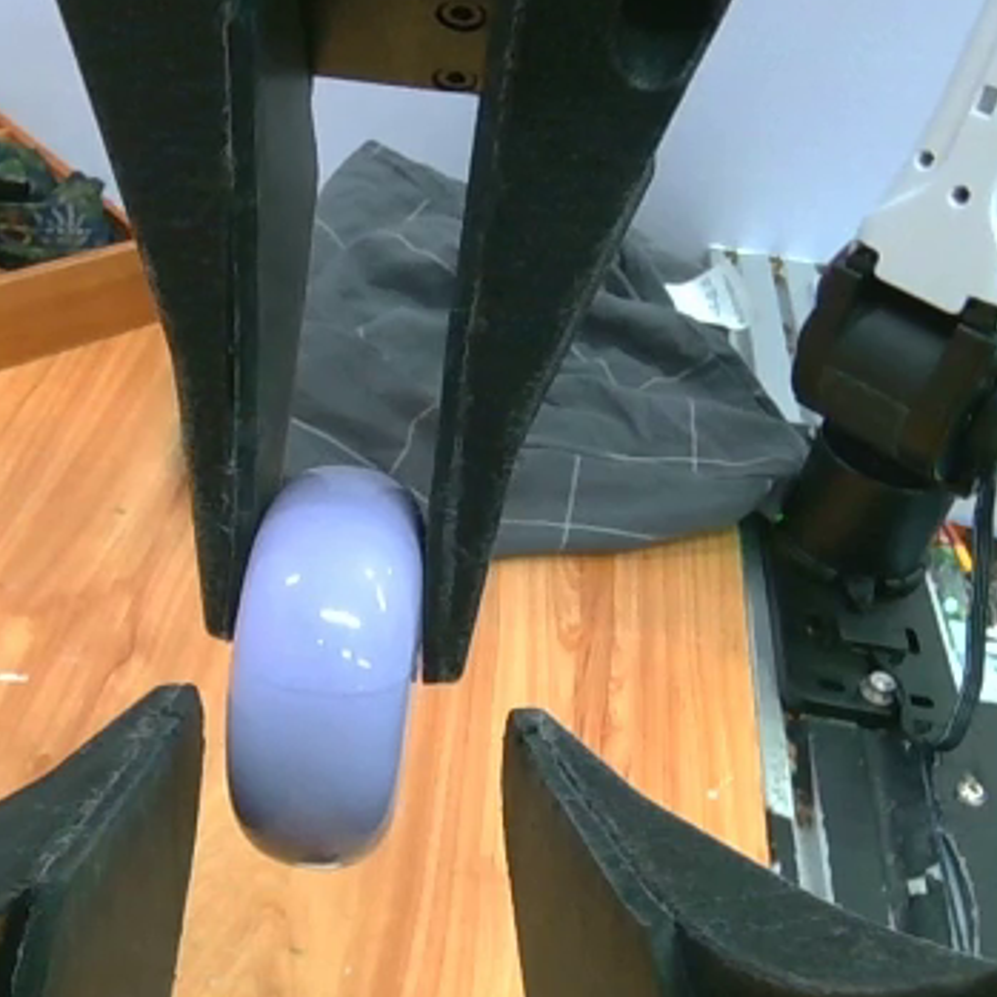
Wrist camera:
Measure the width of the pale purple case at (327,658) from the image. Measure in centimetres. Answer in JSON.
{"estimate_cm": 2.0}
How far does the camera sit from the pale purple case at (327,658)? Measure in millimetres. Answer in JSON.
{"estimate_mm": 118}
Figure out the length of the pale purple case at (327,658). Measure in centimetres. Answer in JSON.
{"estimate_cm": 4.6}
